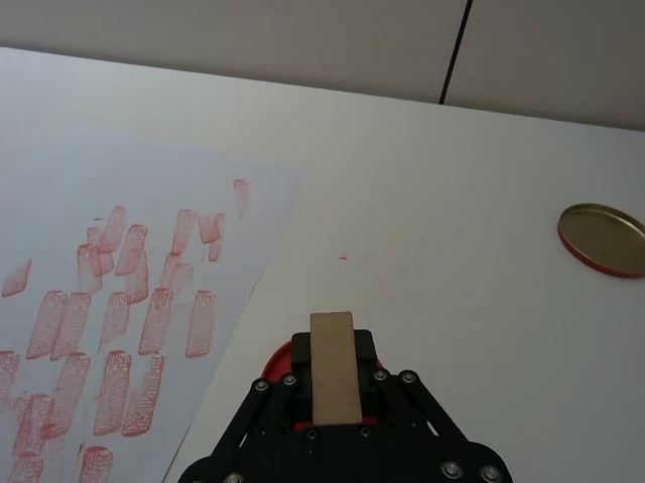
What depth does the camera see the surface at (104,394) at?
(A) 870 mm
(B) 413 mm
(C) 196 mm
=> (C)
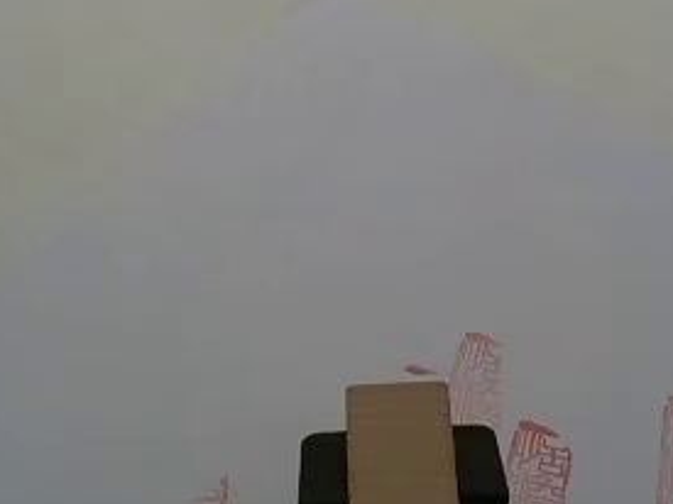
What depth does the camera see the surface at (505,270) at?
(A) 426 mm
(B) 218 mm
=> (B)
